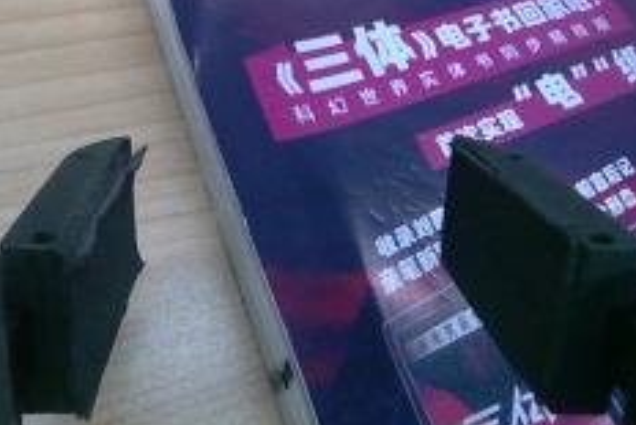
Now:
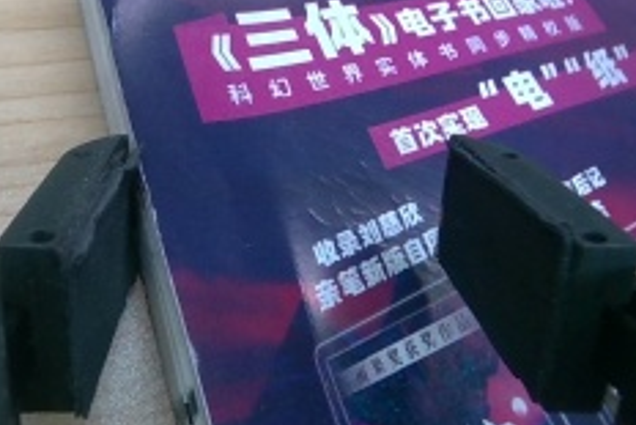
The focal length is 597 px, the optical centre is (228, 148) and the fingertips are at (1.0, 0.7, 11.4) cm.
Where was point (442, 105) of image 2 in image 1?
[481, 110]
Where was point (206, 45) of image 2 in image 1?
[272, 73]
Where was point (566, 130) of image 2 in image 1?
[596, 125]
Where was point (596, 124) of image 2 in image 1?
[625, 118]
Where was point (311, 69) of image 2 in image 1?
[363, 87]
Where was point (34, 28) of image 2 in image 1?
[124, 67]
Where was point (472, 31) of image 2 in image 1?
[506, 40]
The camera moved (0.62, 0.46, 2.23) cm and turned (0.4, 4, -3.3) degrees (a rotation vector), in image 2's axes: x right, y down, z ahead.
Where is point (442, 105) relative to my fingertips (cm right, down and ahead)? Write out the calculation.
In image 1: (481, 110)
Lens distortion: small
Without the rotation = (481, 110) rotated by (-0.4, -4, 3.3) degrees = (435, 128)
Parallax in y = 128 - 105 = 23 px
Pixels from centre = 128 - 148 = -20 px
Depth = (focal length * move down - pixels from centre * move ahead) / parallax = (597 * 0.46 - (-20) * 2.23) / 23 = (274.62 - (-44.6)) / 23 = 319.22 / 23 = 13.9 cm
Right of the camera = (x - centre x) * depth / focal length = (442 - 228) * 13.9 / 597 = 5.0 cm
Down from the camera = (y - centre y) * depth / focal length = (105 - 148) * 13.9 / 597 = -1.0 cm
Offset = (right, down, depth) - fingertips = (5.0, -1.0, 13.9) - (1.0, 0.7, 11.4) = (4.0, -1.7, 2.5) cm
If I closed now, would that point be between the fingertips? no
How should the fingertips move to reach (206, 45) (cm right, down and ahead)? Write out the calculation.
In image 1: (272, 73)
Lens distortion: small
Without the rotation = (272, 73) rotated by (-0.4, -4, 3.3) degrees = (234, 79)
Parallax in y = 79 - 45 = 34 px
Pixels from centre = 79 - 148 = -69 px
Depth = (focal length * move down - pixels from centre * move ahead) / parallax = (597 * 0.46 - (-69) * 2.23) / 34 = (274.62 - (-153.87)) / 34 = 428.49 / 34 = 12.6 cm
Right of the camera = (x - centre x) * depth / focal length = (206 - 228) * 12.6 / 597 = -0.5 cm
Down from the camera = (y - centre y) * depth / focal length = (45 - 148) * 12.6 / 597 = -2.2 cm
Offset = (right, down, depth) - fingertips = (-0.5, -2.2, 12.6) - (1.0, 0.7, 11.4) = (-1.5, -2.9, 1.2) cm
If I closed now, would that point be between the fingertips? no
